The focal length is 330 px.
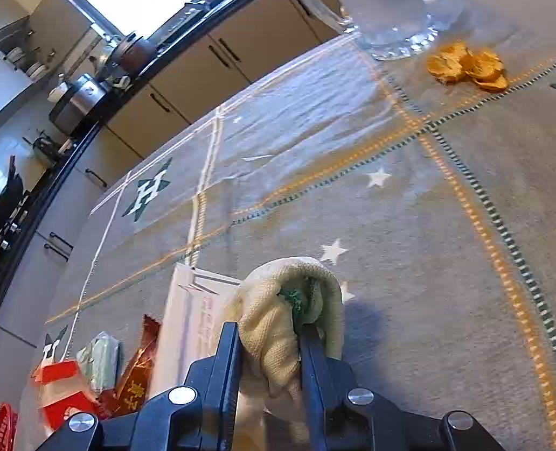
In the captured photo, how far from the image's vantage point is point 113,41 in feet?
5.359

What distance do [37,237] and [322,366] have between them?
4.140 ft

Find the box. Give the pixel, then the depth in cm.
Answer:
(190, 322), 15.6 cm

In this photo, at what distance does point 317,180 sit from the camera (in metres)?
0.234

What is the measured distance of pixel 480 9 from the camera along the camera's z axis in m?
0.249

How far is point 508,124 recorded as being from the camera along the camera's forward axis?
0.161 metres

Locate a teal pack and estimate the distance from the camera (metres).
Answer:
(104,359), 0.223 metres

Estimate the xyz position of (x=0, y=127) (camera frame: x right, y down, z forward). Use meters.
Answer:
(-1.637, -0.625, 1.380)

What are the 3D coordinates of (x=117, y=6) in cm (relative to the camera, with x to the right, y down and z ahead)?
(-97.4, -139.6, 154.6)

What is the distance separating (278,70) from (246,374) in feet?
1.381

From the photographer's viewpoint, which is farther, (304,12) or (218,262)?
(304,12)

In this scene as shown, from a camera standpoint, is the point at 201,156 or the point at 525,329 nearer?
the point at 525,329

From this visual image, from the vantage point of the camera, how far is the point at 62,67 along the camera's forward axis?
1.688 m

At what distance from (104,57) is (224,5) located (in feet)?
2.785

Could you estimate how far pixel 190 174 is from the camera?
0.377 meters

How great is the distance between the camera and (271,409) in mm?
105

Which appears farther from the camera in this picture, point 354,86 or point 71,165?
point 71,165

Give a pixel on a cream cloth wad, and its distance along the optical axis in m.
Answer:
[276,310], 0.108 m

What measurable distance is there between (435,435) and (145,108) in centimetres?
168.1

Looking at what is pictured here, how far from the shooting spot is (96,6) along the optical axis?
152.0cm
